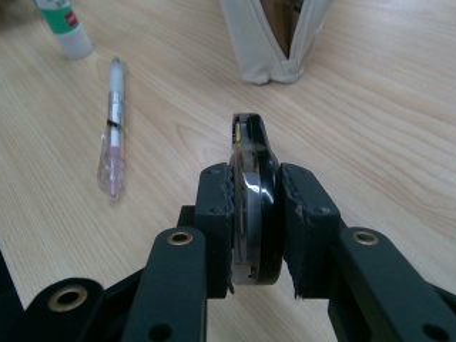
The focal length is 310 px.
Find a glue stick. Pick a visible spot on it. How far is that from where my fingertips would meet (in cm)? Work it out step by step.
Where the fingertips would meet: at (253, 188), depth ≈ 11.2 cm
Glue stick: at (70, 39), depth ≈ 27.4 cm
Ahead = object depth − fingertip depth = 27.4 − 11.2 = 16.2 cm
Right of the fingertips ≈ -15.0 cm
Down from the fingertips ≈ -12.4 cm
Distance = √(ahead² + right² + down²) = √(16.2² + (-15.0)² + (-12.4)²) = 25.3 cm
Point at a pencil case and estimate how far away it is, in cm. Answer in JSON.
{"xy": [265, 66], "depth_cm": 21.4}
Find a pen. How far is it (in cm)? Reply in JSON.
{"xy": [110, 171], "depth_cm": 18.9}
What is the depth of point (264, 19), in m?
0.18
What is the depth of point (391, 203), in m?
0.16
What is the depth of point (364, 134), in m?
0.19
